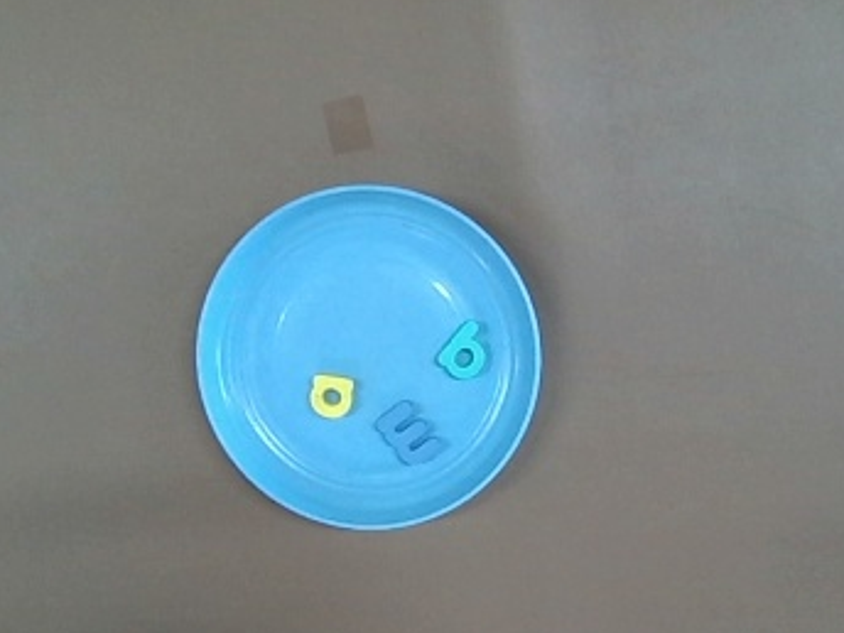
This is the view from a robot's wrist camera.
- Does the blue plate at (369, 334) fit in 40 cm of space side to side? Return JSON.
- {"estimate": true}
